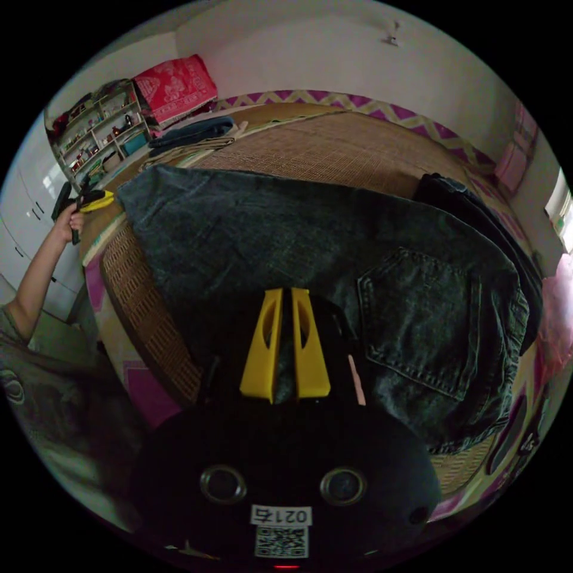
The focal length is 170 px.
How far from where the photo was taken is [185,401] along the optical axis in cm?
15.6

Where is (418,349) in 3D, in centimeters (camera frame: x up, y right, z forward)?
(-6.8, 15.0, 15.3)

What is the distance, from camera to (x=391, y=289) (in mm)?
184

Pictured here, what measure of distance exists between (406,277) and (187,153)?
772 mm

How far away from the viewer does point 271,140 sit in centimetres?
42.5

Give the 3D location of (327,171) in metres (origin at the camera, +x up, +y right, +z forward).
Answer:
(0.266, 0.091, 0.319)

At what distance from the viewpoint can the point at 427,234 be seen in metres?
0.198

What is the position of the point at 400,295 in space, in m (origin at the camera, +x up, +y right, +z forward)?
(-0.006, 0.136, 0.178)

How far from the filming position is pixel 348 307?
0.610 feet

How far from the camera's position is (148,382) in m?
0.164

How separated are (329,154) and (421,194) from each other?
10.17 inches

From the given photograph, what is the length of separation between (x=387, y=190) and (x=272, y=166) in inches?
10.52

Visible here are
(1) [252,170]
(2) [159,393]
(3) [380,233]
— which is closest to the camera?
(2) [159,393]

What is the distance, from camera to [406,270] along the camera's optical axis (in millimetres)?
189

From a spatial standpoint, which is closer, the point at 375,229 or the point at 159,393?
the point at 159,393

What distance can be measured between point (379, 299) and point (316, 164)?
0.348 m

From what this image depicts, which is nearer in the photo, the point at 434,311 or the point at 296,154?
the point at 434,311

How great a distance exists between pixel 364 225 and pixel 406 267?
0.087 meters

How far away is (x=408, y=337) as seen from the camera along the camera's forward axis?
16.0 cm

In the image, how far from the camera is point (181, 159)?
422mm

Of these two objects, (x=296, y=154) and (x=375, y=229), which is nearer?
(x=375, y=229)

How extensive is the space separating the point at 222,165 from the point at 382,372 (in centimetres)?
54.5

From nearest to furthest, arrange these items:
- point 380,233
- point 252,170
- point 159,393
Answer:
point 159,393, point 380,233, point 252,170
